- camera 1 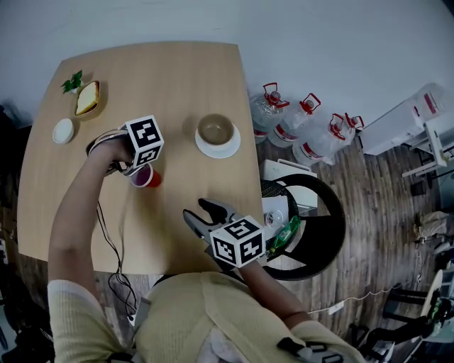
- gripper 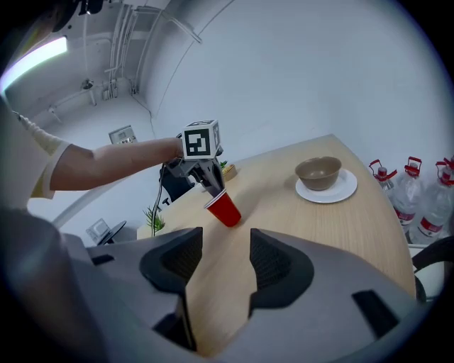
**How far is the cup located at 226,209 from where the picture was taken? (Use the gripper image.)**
24.7cm

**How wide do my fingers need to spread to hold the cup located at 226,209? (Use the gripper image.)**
5.4cm

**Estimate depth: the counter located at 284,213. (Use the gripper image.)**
21.8cm

